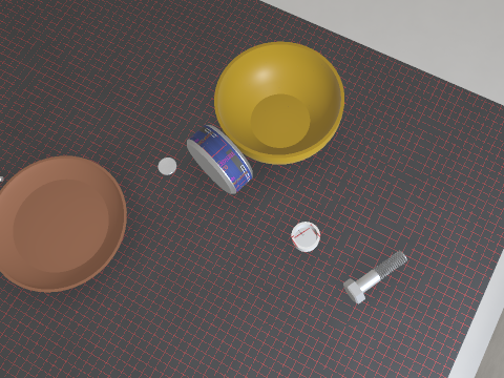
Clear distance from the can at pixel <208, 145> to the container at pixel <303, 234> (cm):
7.6
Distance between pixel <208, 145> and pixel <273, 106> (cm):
13.9
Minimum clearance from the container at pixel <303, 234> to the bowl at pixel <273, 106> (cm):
7.1
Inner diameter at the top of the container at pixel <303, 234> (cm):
2.8
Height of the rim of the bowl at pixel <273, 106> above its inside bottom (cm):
6.2
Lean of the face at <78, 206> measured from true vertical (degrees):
90
